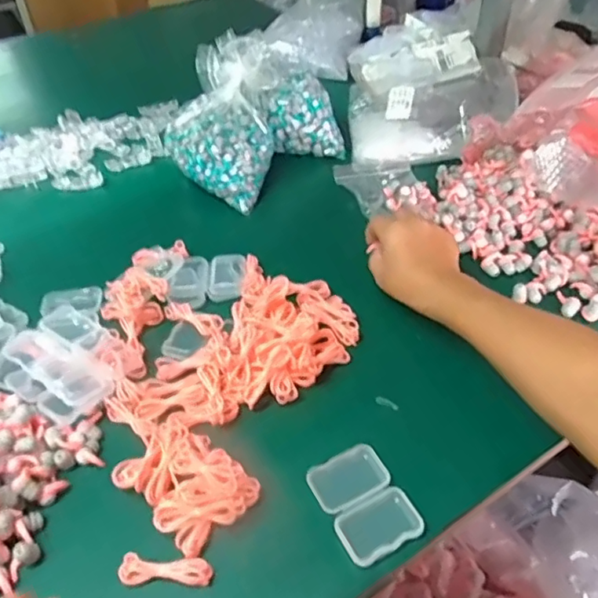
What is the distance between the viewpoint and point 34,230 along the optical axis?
71.1cm

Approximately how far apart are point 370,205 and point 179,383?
0.317 m

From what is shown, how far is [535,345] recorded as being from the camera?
388 millimetres

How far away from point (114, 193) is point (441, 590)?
0.644 meters

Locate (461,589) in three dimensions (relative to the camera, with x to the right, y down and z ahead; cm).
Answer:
(19.2, 34.4, 66.3)

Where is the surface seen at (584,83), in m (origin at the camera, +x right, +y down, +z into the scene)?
(0.281, -0.212, 0.552)

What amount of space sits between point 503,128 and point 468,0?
1.103 feet

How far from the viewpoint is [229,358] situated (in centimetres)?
45.6

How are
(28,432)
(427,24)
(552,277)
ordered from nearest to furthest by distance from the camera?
1. (28,432)
2. (552,277)
3. (427,24)

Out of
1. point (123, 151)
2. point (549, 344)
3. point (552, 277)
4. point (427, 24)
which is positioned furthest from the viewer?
point (427, 24)

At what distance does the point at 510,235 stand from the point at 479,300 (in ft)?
0.638

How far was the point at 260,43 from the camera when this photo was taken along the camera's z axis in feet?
2.247

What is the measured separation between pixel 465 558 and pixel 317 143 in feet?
1.844

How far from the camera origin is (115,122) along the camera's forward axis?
32.16 inches

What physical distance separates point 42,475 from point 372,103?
0.587 metres

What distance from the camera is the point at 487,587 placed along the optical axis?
700mm

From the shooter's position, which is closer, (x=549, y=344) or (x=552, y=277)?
(x=549, y=344)

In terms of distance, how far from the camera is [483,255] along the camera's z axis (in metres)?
0.585

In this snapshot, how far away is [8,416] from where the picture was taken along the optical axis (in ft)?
1.403

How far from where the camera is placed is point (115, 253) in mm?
759

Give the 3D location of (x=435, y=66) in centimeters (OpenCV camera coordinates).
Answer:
(19.8, -33.8, 81.5)

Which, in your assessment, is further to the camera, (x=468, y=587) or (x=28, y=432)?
(x=468, y=587)
